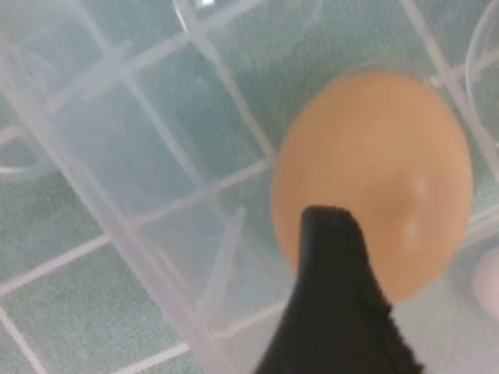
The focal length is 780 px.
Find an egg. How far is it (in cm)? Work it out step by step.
Pixel: (376, 148)
Edge pixels: (282, 147), (469, 213)
Apparent size = sqrt((469 - 282)^2 + (213 - 147)^2) = 198 px
Physical size ≈ 4.1 cm
Distance = focal length * physical size / apparent size = 780 * 4.1 / 198 = 16.2 cm
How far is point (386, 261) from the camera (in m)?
0.158
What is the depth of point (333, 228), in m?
0.105
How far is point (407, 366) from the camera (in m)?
0.069
